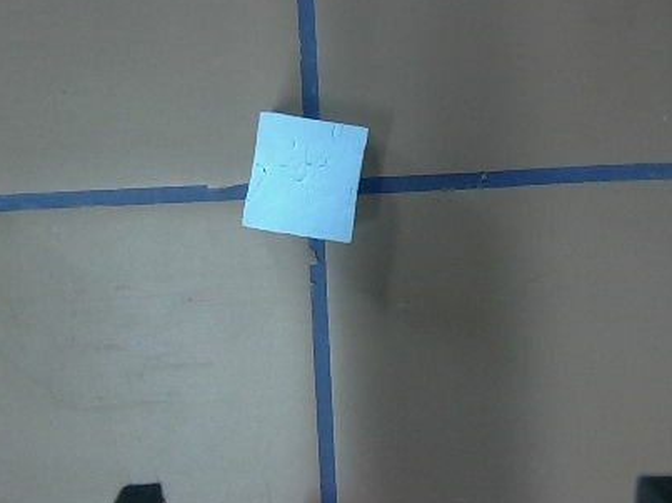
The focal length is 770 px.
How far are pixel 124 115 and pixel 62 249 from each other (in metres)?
0.09

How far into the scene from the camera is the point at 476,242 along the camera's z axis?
466 mm

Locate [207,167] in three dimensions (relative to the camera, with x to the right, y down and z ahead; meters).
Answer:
(-0.076, -0.050, 0.459)

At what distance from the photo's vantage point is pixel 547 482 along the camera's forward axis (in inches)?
19.27

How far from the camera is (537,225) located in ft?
1.52

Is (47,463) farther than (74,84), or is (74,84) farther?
(47,463)

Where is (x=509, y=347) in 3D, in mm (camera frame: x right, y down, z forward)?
(106, 59, 476)

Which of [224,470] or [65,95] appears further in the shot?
[224,470]

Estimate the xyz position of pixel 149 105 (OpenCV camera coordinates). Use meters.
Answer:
(-0.110, -0.086, 0.453)

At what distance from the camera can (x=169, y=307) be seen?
47.2 centimetres

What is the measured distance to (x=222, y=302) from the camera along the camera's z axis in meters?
0.47

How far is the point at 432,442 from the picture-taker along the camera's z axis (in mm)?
485

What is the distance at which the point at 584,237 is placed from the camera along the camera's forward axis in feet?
1.53

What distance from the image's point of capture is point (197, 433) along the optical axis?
484 millimetres

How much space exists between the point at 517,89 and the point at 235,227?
18.6 cm

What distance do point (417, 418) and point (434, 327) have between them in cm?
5.9

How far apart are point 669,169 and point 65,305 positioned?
37.2 centimetres

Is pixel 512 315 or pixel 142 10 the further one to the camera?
pixel 512 315

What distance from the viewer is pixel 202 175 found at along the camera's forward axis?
18.09 inches

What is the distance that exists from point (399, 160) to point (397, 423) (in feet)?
0.53

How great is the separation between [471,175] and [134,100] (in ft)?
0.67
